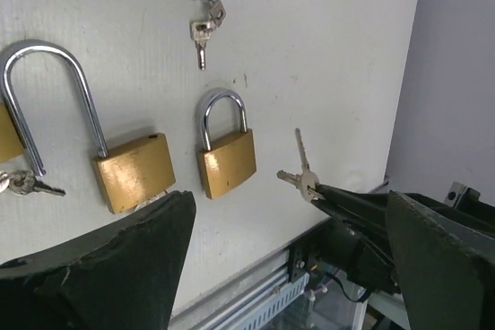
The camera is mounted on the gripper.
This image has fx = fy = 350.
Please tell me how long the brass padlock at [226, 160] is.
Answer: 0.101 metres
Work out which of the key at [202, 29] and the brass padlock at [226, 160] is closer to the camera.
Answer: The key
